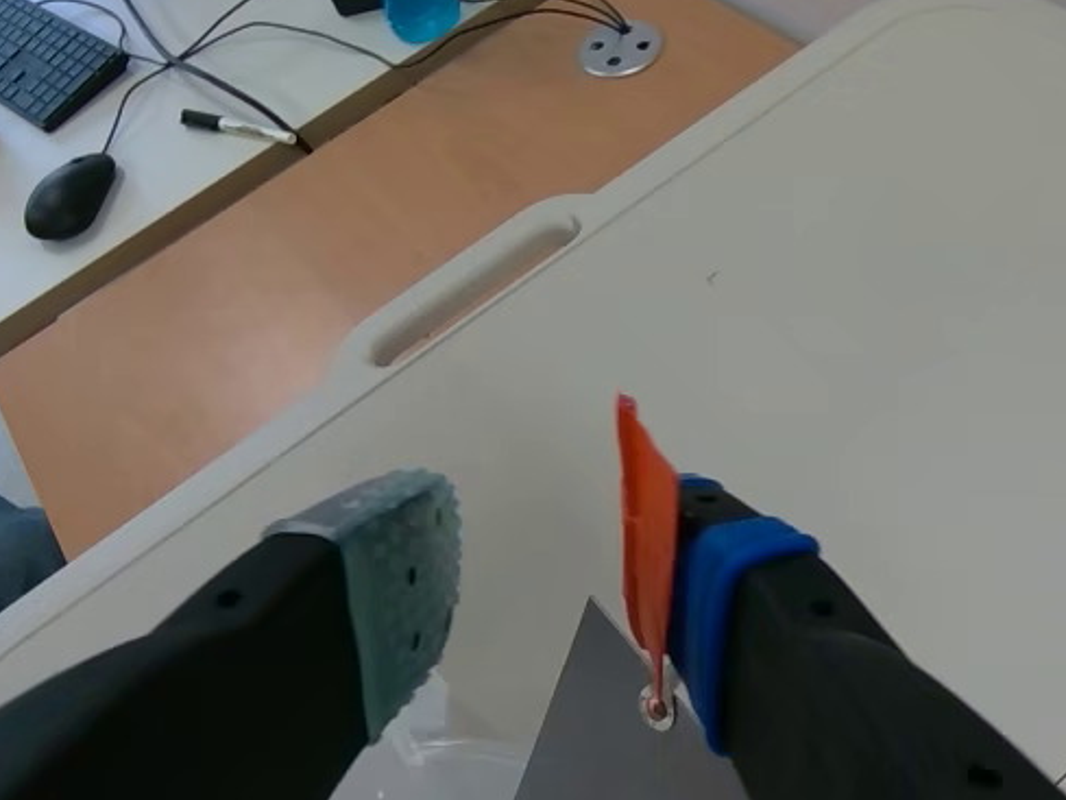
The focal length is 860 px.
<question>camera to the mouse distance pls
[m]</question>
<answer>0.740</answer>
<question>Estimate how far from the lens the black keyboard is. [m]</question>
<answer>0.866</answer>
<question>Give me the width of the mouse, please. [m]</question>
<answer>0.054</answer>
